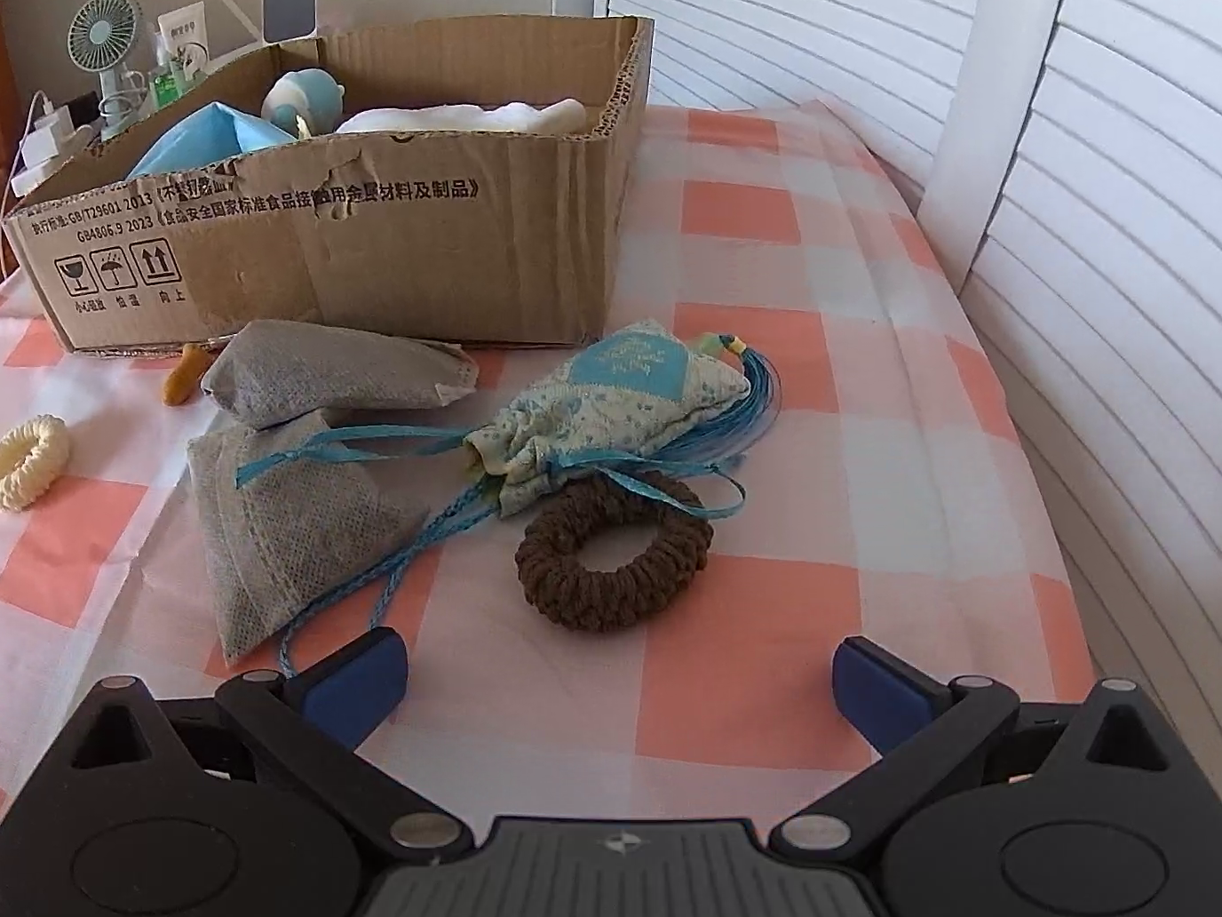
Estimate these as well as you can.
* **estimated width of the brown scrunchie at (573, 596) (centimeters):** 3.9
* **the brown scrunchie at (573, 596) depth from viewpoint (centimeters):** 14.5
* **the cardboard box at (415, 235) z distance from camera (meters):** 0.179
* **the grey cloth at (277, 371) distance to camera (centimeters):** 16.3
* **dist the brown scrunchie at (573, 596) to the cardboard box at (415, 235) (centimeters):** 11.6
